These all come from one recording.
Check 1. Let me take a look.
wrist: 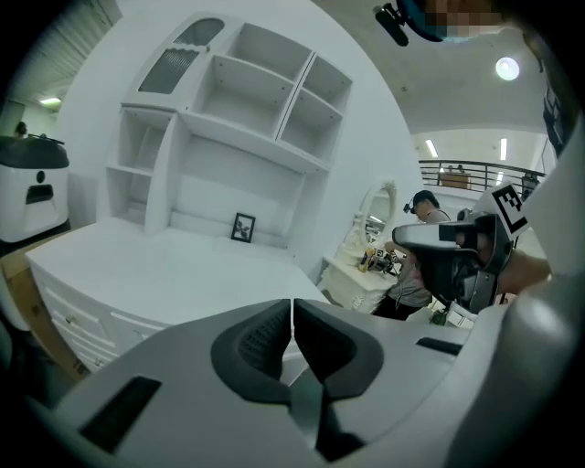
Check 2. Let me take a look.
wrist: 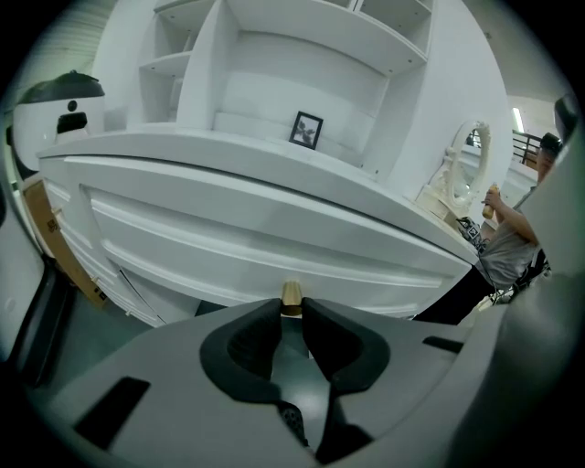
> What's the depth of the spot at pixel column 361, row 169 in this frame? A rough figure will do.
0.57 meters
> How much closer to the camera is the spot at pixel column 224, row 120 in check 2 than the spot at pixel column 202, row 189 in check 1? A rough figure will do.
0.19 meters
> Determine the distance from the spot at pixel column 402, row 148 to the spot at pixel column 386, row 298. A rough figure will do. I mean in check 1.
1.63 meters
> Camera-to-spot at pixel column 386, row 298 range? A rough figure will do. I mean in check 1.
0.88 meters
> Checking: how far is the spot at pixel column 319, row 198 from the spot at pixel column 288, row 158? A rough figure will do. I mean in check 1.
0.26 meters
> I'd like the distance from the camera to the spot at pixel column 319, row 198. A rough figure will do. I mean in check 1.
0.70 meters
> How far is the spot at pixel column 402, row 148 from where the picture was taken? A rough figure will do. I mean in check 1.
1.22 meters
